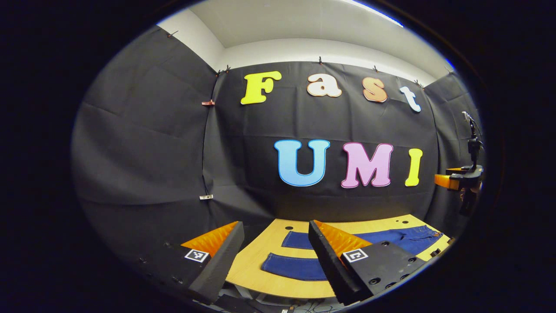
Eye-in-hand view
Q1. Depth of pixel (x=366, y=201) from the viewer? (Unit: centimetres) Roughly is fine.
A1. About 65 cm.

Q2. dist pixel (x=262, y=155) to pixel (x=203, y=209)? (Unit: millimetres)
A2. About 507 mm.

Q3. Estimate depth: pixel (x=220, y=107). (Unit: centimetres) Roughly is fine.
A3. About 81 cm.

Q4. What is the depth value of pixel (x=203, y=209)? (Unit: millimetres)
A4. About 681 mm.

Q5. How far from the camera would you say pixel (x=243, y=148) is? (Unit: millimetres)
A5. About 775 mm.

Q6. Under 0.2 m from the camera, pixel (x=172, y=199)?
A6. Nope.

